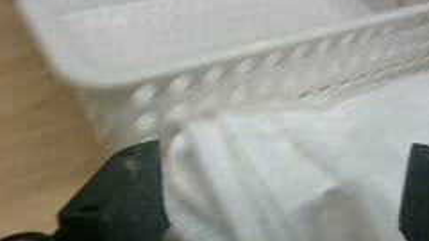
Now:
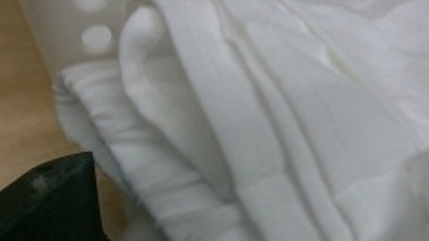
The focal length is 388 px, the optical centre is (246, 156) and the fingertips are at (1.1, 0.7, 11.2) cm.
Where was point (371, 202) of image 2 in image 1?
[311, 232]
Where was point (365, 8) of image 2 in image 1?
[319, 103]
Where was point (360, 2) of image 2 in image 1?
[315, 100]
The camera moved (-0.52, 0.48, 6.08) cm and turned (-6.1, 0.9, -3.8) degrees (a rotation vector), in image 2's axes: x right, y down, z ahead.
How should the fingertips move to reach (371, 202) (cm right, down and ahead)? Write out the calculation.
Same point in image 1: (311, 232)
Lens distortion: small
Corrected for the turn = (311, 232) rotated by (6.1, -0.9, 3.8) degrees = (300, 194)
Disparity in x = 300 − 371 = -71 px
Pixels from centre = 300 − 246 = 54 px
Depth = (focal length × move right − pixels from centre × move ahead) / disparity = (388 × (-0.52) − 54 × 6.08) / (-71) = (-201.76 − 328.32) / (-71) = -530.08 / (-71) = 7.5 cm
Right of the camera = (x − centre x) × depth / focal length = (371 − 246) × 7.5 / 388 = 2.4 cm
Down from the camera = (y − centre y) × depth / focal length = (202 − 156) × 7.5 / 388 = 0.9 cm
From the fingertips = (right, down, depth) − fingertips = (2.4, 0.9, 7.5) − (1.1, 0.7, 11.2) = (1.3, 0.2, -3.7) cm
Would closing now pinch that exact spot? maybe
